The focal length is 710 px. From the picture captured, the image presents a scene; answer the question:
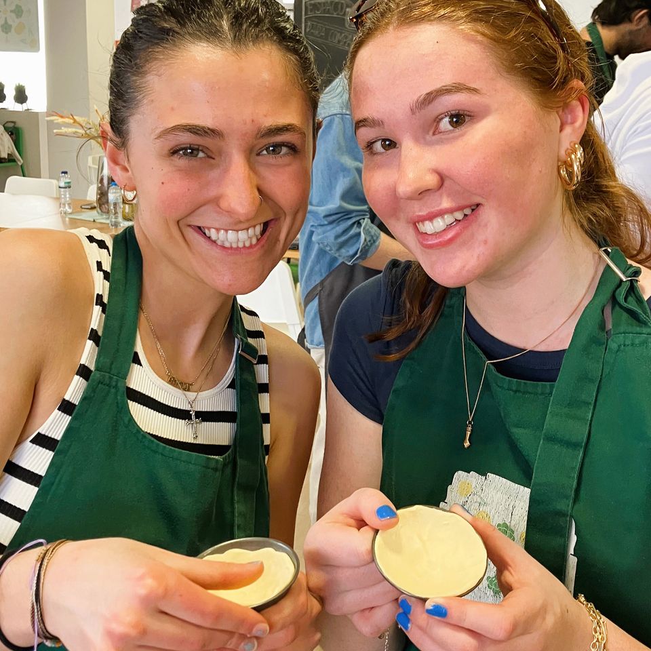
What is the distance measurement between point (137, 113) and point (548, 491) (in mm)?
975

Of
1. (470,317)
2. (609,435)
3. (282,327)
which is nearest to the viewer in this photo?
(609,435)

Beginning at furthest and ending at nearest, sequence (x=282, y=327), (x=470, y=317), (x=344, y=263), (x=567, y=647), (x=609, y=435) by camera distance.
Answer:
1. (x=282, y=327)
2. (x=344, y=263)
3. (x=470, y=317)
4. (x=609, y=435)
5. (x=567, y=647)

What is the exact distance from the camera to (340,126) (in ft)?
7.72

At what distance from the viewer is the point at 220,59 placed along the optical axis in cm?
123

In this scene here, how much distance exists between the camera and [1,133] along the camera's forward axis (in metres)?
8.70

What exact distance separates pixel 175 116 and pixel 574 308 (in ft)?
2.61

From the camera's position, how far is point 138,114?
1289 mm

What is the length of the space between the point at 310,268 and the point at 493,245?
1502 millimetres

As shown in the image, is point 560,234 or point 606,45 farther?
point 606,45

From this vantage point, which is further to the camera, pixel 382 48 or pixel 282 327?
pixel 282 327

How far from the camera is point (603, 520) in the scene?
118 cm

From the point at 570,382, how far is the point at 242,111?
0.73 meters

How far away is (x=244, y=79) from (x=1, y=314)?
0.58 metres

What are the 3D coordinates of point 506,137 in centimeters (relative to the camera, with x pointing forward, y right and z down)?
(115, 29, -30)

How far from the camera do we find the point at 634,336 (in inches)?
47.8

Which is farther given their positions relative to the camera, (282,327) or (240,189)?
(282,327)

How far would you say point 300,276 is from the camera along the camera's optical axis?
2729 millimetres

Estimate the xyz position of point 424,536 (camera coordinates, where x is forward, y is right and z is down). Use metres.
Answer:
(1.05, 0.14, 0.31)

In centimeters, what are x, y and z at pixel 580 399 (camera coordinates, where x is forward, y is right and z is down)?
(121, 43, 13)

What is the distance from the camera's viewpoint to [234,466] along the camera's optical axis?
1.45 meters

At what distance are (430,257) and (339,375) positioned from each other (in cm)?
39

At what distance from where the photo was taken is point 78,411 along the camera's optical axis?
1254mm
